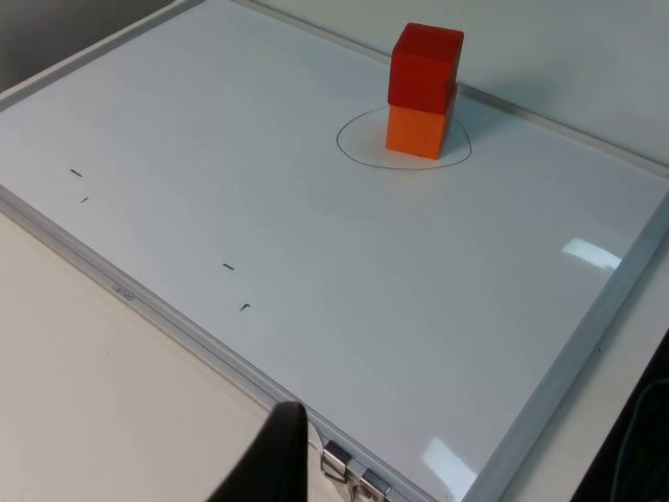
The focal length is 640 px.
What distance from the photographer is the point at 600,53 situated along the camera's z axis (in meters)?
0.709

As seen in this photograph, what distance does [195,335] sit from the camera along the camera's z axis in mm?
473

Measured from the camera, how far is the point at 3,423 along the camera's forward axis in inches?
17.07

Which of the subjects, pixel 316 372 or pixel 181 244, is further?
pixel 181 244

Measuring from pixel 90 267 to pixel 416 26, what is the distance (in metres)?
0.337

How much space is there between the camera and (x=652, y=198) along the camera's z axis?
55.6 cm

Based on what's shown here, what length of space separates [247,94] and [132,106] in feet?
0.385

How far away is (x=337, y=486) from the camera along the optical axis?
1.303ft

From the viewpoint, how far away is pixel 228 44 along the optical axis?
0.737m

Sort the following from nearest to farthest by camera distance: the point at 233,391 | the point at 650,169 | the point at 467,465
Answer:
the point at 467,465 → the point at 233,391 → the point at 650,169

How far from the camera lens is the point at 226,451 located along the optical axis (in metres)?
0.416

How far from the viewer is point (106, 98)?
26.41 inches

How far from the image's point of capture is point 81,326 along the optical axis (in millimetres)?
484

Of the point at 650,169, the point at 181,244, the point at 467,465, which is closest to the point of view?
the point at 467,465

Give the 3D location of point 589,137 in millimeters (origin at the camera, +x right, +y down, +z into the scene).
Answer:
(236, -118, 608)

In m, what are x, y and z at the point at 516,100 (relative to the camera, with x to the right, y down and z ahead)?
(0.182, -0.165, 0.658)

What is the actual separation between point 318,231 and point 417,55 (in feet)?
0.537

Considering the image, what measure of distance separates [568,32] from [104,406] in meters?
0.631

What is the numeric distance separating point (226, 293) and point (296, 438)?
40.9 centimetres

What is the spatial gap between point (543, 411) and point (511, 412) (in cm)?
2.1

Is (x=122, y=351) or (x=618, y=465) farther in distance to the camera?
(x=122, y=351)

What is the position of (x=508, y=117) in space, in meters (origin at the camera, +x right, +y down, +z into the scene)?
(0.167, -0.143, 0.635)

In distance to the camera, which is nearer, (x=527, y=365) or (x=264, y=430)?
(x=264, y=430)
